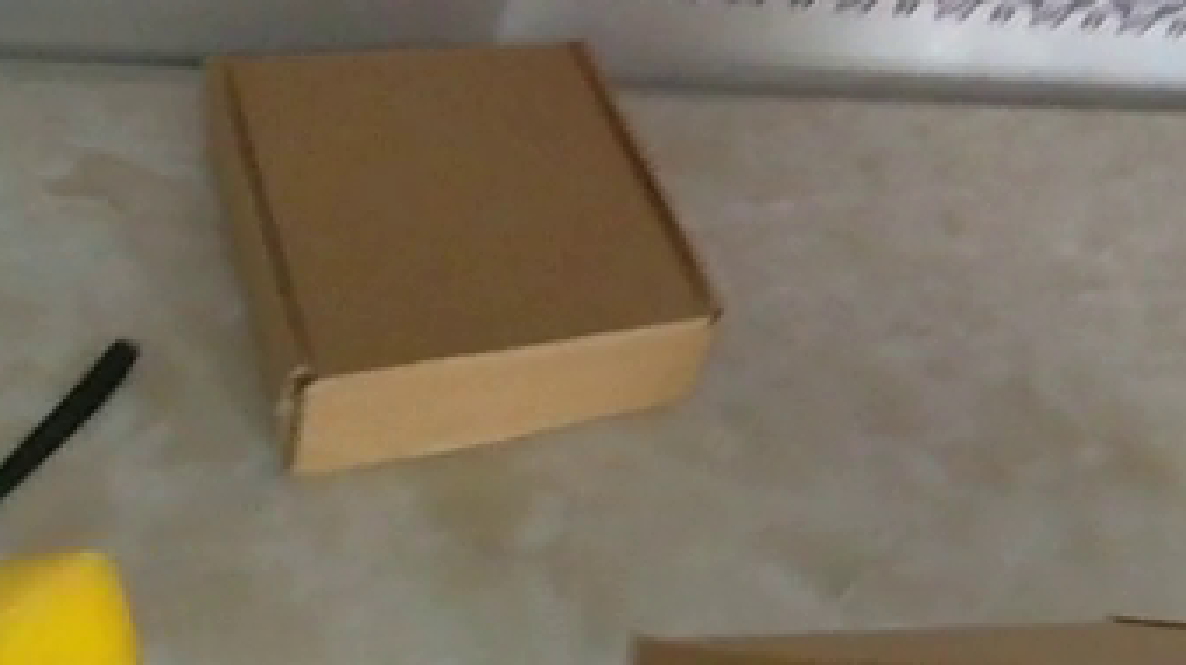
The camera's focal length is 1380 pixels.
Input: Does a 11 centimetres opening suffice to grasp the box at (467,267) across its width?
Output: No.
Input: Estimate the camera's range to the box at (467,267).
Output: That's 18.9 inches.
